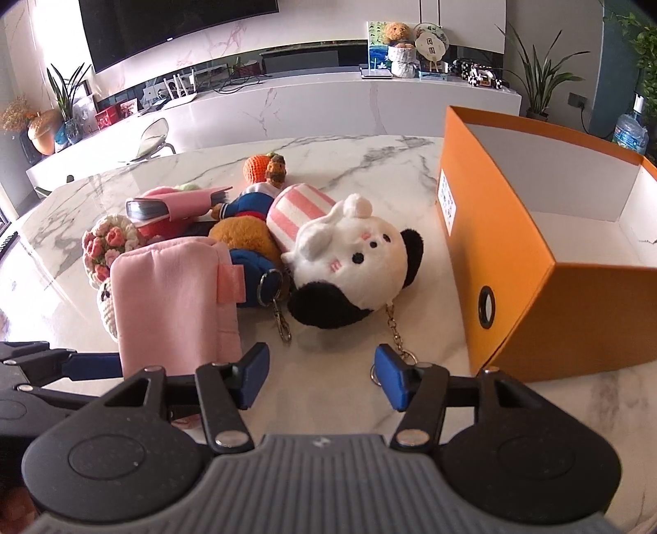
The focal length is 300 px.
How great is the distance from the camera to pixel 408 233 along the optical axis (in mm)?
226

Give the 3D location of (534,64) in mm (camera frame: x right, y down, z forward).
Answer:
(1143, -1149, 1062)

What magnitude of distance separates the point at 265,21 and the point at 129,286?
1.696 m

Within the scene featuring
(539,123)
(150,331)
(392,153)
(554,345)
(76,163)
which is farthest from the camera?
(76,163)

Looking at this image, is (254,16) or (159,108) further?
(159,108)

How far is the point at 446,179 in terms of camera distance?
0.896 feet

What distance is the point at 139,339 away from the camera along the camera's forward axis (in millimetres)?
173

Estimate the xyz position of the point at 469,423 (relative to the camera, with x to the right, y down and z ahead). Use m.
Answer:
(0.090, 0.091, 0.160)

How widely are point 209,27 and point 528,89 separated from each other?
1.813 meters

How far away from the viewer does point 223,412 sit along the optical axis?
68 mm

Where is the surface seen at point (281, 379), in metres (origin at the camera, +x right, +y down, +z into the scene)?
(-0.029, 0.072, 0.208)

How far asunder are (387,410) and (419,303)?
9.3 cm

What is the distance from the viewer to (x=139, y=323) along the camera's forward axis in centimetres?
17.3

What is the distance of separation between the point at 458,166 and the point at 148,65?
6.620 feet

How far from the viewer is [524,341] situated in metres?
0.141

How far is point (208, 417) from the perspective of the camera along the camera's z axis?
6.5cm

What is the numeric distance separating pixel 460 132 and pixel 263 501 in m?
0.261

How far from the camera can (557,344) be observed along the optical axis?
14.0cm

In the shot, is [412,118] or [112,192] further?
[412,118]

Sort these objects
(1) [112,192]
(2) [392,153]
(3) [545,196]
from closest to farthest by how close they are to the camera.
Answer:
(3) [545,196], (2) [392,153], (1) [112,192]

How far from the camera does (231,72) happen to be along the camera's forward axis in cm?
141.6

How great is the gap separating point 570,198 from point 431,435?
14.91 inches

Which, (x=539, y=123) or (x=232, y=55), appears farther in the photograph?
(x=232, y=55)
